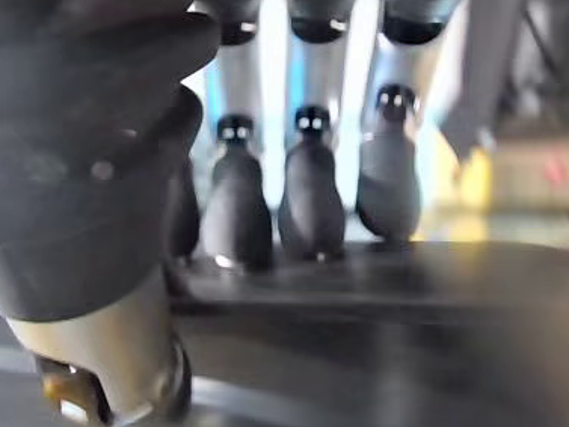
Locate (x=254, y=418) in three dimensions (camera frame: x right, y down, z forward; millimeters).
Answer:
(-6, 40, 95)

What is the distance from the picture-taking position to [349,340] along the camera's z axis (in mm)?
101

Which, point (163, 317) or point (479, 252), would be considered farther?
point (479, 252)

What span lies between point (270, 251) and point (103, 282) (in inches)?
2.48

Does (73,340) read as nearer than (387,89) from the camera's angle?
Yes

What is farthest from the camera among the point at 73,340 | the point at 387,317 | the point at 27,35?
the point at 387,317

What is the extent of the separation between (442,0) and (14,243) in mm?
87

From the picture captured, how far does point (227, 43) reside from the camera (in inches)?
4.40

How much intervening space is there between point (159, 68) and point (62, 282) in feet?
0.12

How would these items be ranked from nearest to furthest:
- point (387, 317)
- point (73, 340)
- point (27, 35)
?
point (27, 35)
point (73, 340)
point (387, 317)

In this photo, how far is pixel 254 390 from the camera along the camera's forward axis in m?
0.10

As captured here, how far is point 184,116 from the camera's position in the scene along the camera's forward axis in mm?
61

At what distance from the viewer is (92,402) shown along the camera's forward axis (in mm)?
87

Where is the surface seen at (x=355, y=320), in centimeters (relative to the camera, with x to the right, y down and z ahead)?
(1.5, 2.3, 10.4)

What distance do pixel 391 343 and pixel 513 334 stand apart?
0.090 feet

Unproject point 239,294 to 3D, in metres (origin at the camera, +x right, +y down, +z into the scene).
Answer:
(-0.011, 0.020, 0.113)

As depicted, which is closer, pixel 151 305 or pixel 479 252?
pixel 151 305

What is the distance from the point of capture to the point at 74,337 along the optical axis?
7.4 centimetres

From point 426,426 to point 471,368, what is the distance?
0.02 m

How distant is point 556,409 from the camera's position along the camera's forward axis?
3.69 inches

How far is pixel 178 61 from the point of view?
50 millimetres

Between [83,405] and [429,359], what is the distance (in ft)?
0.22

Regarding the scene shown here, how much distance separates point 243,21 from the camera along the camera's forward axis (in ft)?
0.35
